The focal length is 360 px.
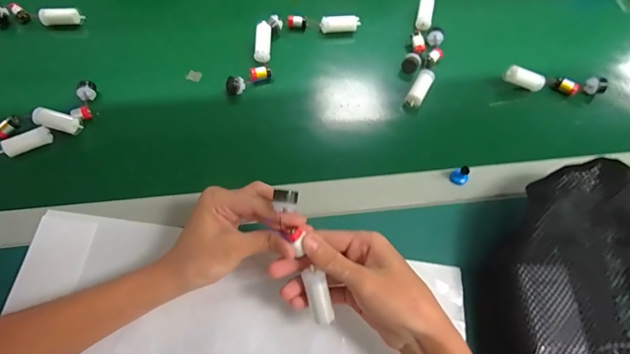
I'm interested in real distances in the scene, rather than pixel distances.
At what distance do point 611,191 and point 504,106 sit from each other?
8.21 inches

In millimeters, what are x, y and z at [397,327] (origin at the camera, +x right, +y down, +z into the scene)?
(64, 119, 295)

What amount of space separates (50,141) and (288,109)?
303mm

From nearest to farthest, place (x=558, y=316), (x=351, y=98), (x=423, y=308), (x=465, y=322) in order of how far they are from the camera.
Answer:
(x=423, y=308), (x=558, y=316), (x=465, y=322), (x=351, y=98)

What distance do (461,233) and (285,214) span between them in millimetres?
225

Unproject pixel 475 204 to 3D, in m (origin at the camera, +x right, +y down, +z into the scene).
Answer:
(0.185, 0.031, 0.439)

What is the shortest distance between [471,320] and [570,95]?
351mm

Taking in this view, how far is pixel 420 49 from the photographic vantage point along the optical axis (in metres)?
0.525

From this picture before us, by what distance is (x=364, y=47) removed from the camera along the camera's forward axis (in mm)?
544

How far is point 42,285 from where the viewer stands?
1.131ft

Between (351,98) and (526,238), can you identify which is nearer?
(526,238)

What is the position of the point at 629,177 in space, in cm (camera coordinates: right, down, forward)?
(29.8, -0.1, 37.4)

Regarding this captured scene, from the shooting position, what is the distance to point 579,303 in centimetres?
34.4

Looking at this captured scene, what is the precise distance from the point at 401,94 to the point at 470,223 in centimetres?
20.4

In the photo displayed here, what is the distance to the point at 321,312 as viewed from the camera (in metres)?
0.316

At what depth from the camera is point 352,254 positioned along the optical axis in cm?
33.0

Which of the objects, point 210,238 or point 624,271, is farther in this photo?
point 624,271

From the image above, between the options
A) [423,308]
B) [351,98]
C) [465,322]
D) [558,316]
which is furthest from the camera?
[351,98]

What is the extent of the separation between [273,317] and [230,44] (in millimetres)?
471

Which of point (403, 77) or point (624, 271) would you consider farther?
point (403, 77)

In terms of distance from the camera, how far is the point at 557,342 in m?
0.334

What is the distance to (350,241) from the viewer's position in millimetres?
334

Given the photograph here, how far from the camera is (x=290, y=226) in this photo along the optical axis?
1.022 feet
